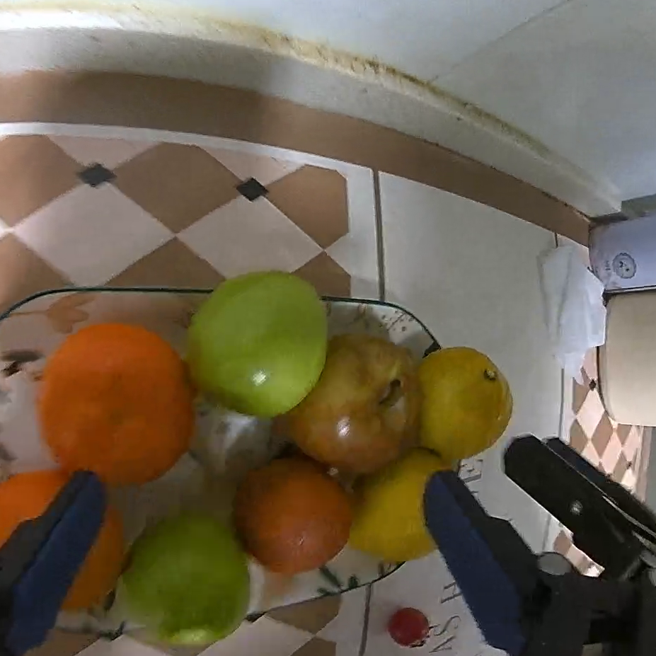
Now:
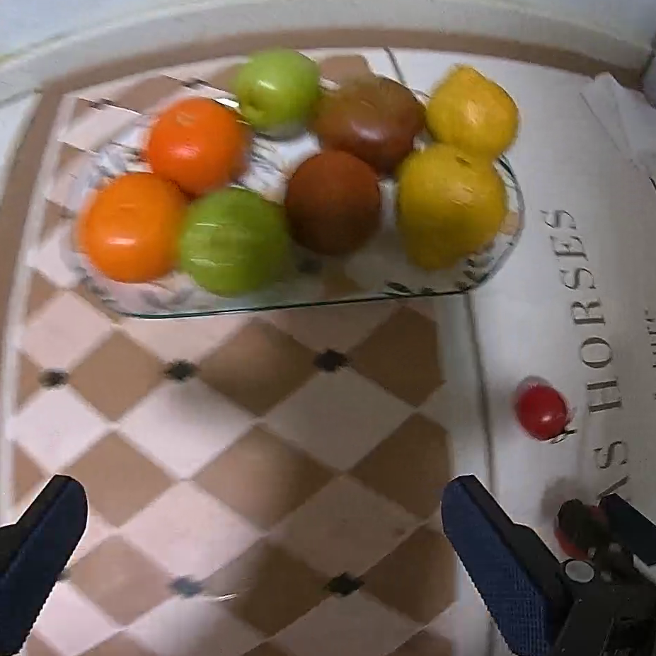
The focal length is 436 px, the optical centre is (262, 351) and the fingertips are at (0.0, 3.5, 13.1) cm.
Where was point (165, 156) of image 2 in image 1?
[87, 442]
